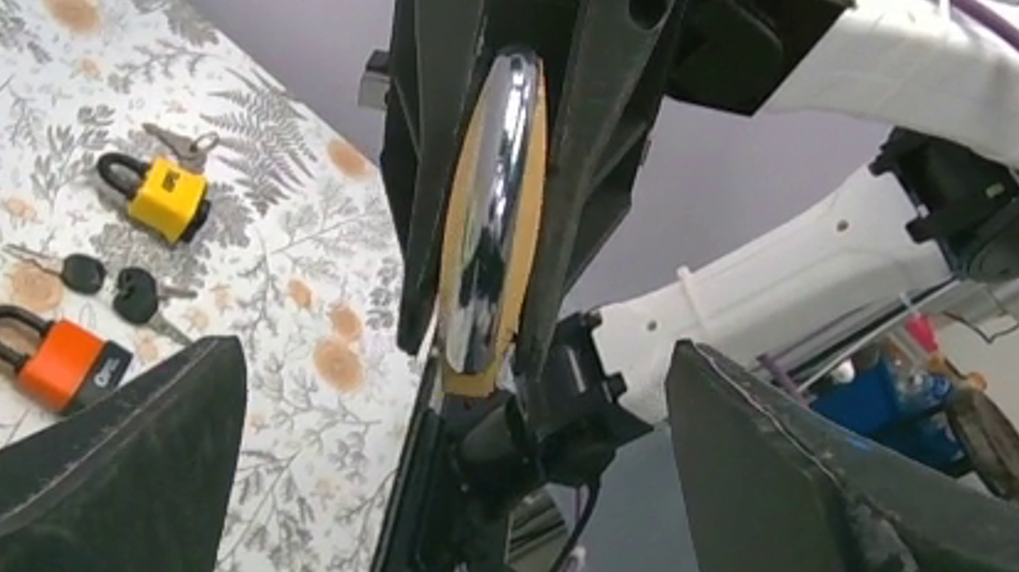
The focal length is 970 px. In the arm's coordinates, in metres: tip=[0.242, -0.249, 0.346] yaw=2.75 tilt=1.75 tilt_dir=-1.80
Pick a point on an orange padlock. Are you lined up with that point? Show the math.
Orange padlock: at (75, 368)
Spot straight below the gripper: below the picture
Offset right in the picture ≈ 0.008 m
Offset up in the picture ≈ 0.229 m
Picture right, in the arm's axes = (cos(yaw), sin(yaw)) = (cos(2.75), sin(2.75)) = (-0.924, 0.382)
Picture up, in the arm's axes = (-sin(yaw), cos(yaw)) = (-0.382, -0.924)
Move = offset right × picture right + offset up × picture up = 0.008 × (-0.924, 0.382) + 0.229 × (-0.382, -0.924) = (-0.095, -0.209) m
Target = tip + move = (0.242, -0.249) + (-0.095, -0.209) = (0.147, -0.458) m
Length of the move = √((-0.095)² + (-0.209)²) = 0.230 m
Lined up (within 0.02 m)? 0.230 ≥ 0.02, so no
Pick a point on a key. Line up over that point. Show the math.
Key: at (80, 272)
Spot straight below the gripper: below the picture
Offset right in the picture ≈ -0.009 m
Offset up in the picture ≈ 0.302 m
Picture right, in the arm's axes = (cos(yaw), sin(yaw)) = (cos(2.75), sin(2.75)) = (-0.924, 0.382)
Picture up, in the arm's axes = (-sin(yaw), cos(yaw)) = (-0.382, -0.924)
Move = offset right × picture right + offset up × picture up = -0.009 × (-0.924, 0.382) + 0.302 × (-0.382, -0.924) = (-0.107, -0.282) m
Target = tip + move = (0.242, -0.249) + (-0.107, -0.282) = (0.135, -0.531) m
Length of the move = √((-0.107)² + (-0.282)²) = 0.302 m
Lined up to begin with (within 0.02 m)? 0.302 ≥ 0.02, so no
